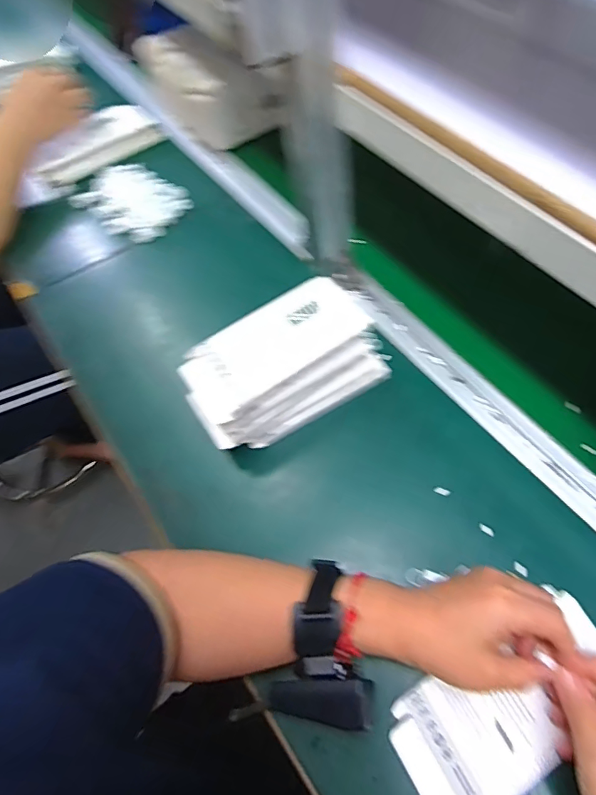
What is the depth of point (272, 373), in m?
0.418
